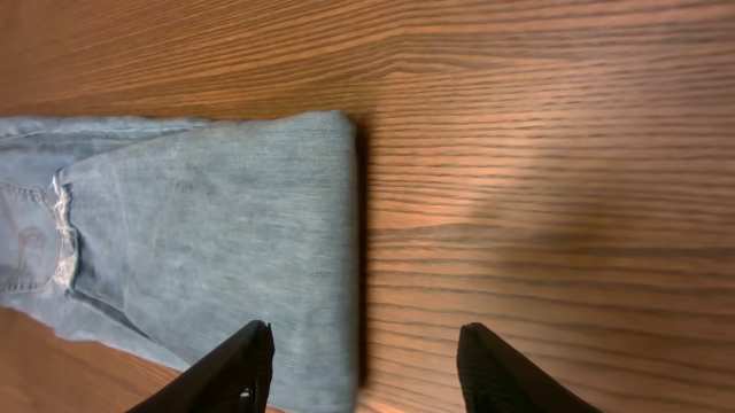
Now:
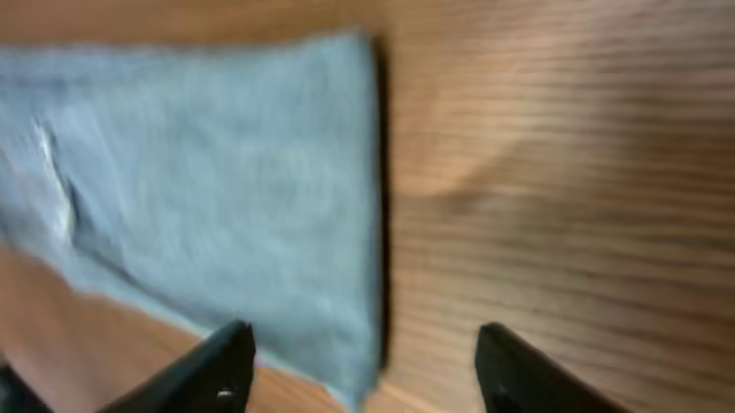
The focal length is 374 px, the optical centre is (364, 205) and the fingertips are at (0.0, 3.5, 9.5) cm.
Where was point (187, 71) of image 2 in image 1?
[196, 136]
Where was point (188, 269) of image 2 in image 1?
[182, 309]
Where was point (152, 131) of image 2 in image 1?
[163, 185]
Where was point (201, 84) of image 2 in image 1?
[207, 146]
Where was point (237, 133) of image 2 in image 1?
[233, 185]
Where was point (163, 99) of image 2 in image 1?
[174, 158]
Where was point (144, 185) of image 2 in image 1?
[154, 233]
